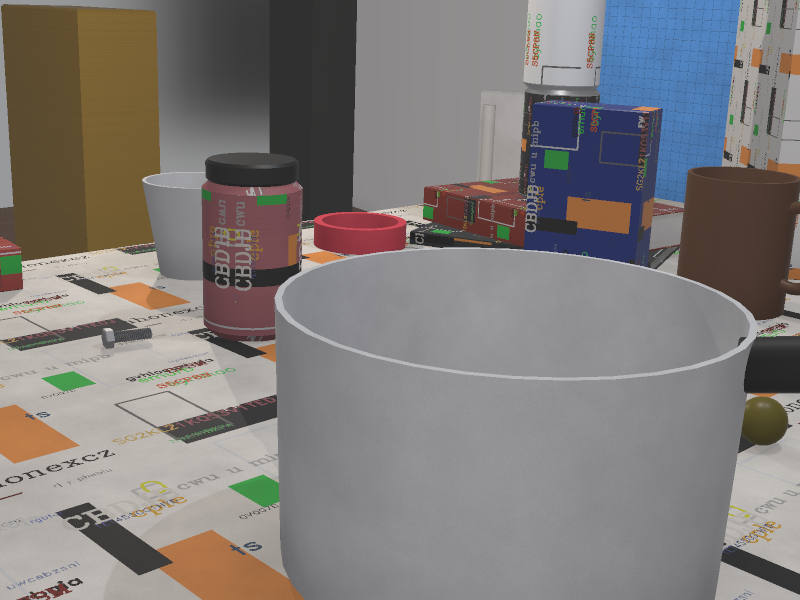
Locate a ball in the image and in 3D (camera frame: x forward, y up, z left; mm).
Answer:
(764, 421), at (597, -67, -202)

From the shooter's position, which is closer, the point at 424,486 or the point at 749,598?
the point at 424,486

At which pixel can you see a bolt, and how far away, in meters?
[124, 336], 0.741 meters

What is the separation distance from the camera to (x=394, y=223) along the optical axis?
1087mm

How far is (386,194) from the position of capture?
5282mm

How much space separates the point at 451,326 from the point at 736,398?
0.601 ft

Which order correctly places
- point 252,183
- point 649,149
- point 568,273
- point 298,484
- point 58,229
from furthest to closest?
1. point 58,229
2. point 649,149
3. point 252,183
4. point 568,273
5. point 298,484

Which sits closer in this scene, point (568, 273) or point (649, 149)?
point (568, 273)

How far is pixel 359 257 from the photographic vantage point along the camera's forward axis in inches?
20.66

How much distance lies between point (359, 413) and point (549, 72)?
0.708 metres

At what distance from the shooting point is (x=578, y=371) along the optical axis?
21.82 inches

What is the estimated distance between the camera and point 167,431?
0.602m

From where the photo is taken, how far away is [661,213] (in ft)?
3.392

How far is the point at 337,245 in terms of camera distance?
1034 mm

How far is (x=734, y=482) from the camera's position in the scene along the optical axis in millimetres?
562

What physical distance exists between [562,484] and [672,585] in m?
0.072

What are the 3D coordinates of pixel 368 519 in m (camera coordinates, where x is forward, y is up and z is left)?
(0.397, -0.081, 0.012)

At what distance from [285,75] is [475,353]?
2.893 metres

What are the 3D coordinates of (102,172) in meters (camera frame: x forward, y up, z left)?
(1.875, 0.221, 0.517)
